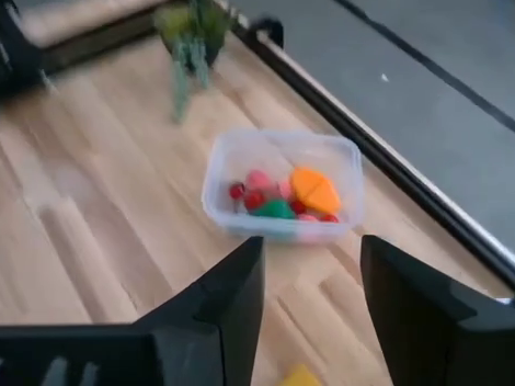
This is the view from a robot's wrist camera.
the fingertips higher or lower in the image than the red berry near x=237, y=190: Lower.
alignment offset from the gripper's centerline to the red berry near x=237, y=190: 0.07 metres left, 0.11 metres down.
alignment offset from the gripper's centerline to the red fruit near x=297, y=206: 0.01 metres right, 0.12 metres down.
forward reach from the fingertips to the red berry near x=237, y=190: 0.34 metres.
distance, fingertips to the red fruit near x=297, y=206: 0.34 metres.
